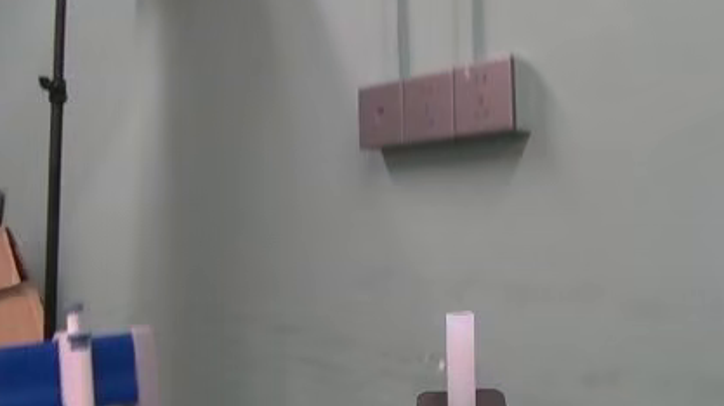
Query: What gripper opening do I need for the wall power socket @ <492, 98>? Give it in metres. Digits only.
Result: 0.085
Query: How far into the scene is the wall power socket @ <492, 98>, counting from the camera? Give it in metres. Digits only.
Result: 0.800
